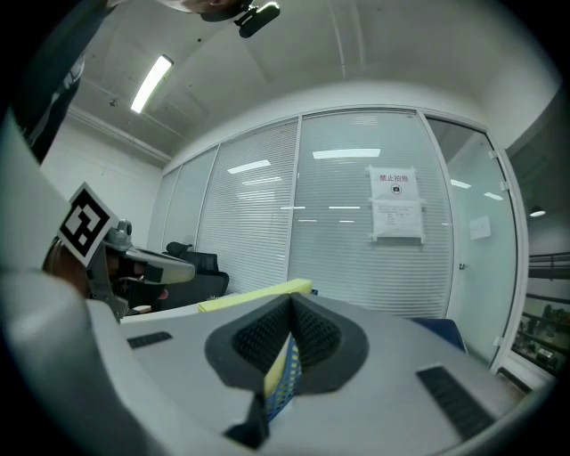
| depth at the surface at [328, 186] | 34.3in |
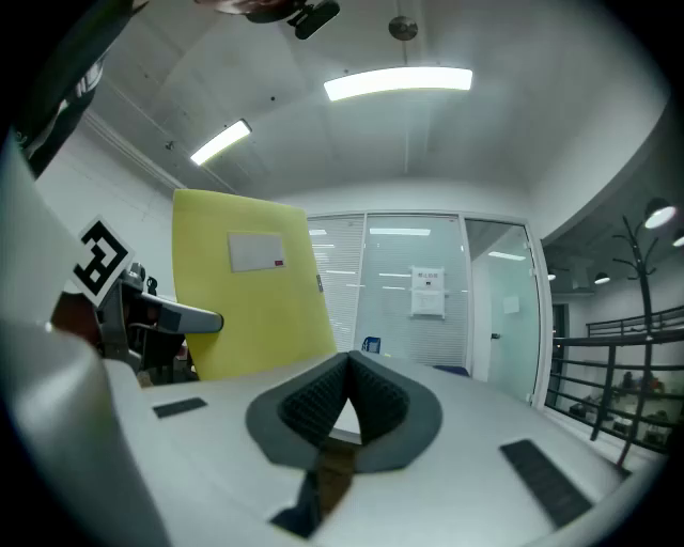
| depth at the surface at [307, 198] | 87.9in |
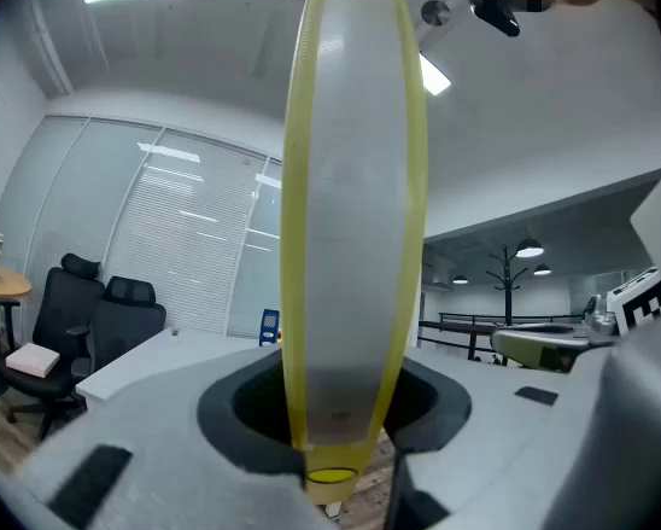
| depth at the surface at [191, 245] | 47.4in |
